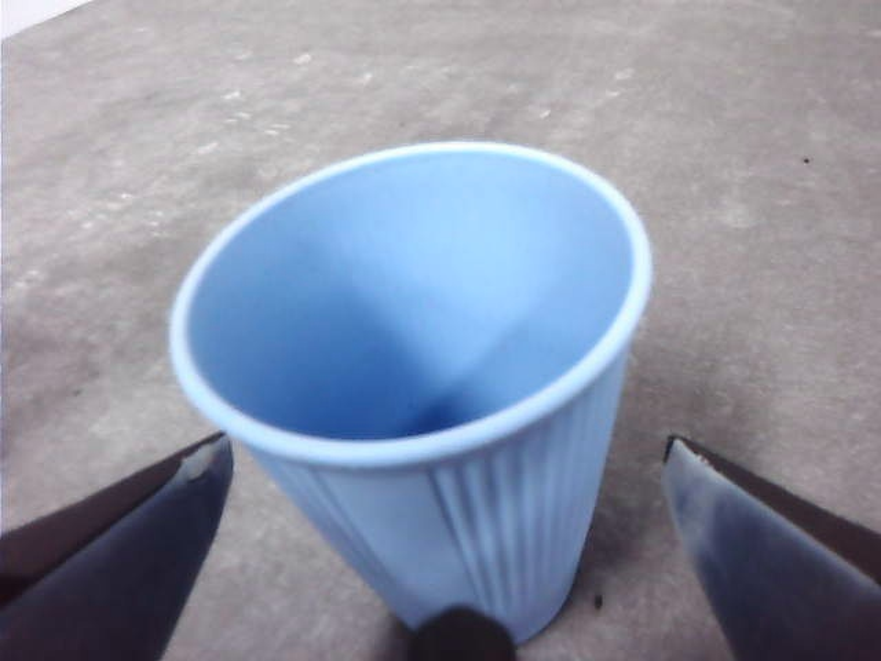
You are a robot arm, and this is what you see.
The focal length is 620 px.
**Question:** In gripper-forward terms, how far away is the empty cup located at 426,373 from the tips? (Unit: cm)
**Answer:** ~3.6 cm

